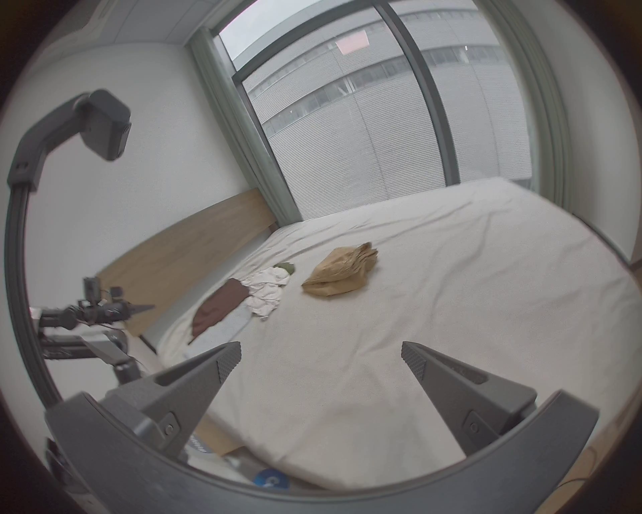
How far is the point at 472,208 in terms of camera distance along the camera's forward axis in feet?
2.045

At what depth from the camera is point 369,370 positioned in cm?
29.9

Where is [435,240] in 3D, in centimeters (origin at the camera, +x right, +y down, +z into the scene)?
(42.0, -6.5, 56.5)

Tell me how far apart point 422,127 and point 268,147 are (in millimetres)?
1323

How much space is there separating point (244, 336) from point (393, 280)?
0.515m

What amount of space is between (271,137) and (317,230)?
3.458ft

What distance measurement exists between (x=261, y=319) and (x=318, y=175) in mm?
1295

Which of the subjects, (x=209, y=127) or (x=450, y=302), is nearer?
(x=450, y=302)

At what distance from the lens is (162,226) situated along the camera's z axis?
85.7 cm

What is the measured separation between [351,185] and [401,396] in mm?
1447

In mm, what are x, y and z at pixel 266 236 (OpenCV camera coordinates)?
(-532, -213, 1647)

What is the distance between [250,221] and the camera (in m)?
1.437

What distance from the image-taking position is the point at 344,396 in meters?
0.271

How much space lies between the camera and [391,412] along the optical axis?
21.4 centimetres

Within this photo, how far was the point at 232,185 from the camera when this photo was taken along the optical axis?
4.630 feet

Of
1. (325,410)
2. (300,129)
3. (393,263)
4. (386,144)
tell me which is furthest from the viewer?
(300,129)

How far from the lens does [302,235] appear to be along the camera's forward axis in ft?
4.049

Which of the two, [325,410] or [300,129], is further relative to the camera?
[300,129]

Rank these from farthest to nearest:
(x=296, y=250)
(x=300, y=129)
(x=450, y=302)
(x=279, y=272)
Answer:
(x=300, y=129) > (x=296, y=250) > (x=279, y=272) > (x=450, y=302)

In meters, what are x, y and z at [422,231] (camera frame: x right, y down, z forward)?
(0.417, -0.109, 0.648)

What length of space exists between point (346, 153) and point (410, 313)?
1330 mm

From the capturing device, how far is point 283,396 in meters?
0.309

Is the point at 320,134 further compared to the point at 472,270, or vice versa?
the point at 320,134
